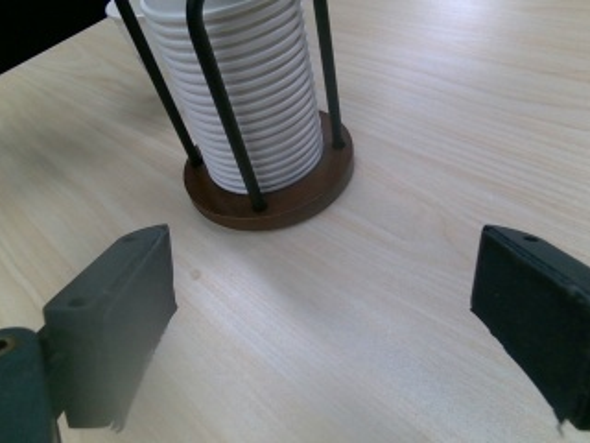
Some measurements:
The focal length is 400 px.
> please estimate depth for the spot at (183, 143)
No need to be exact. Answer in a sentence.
The spot at (183, 143) is at a depth of 24cm.
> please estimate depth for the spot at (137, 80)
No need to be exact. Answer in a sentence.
The spot at (137, 80) is at a depth of 37cm.
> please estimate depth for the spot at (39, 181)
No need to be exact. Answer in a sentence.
The spot at (39, 181) is at a depth of 29cm.
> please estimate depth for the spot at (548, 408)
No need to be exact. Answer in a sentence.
The spot at (548, 408) is at a depth of 15cm.
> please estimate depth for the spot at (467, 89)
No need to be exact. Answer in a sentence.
The spot at (467, 89) is at a depth of 28cm.
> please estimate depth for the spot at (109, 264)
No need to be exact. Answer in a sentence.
The spot at (109, 264) is at a depth of 8cm.
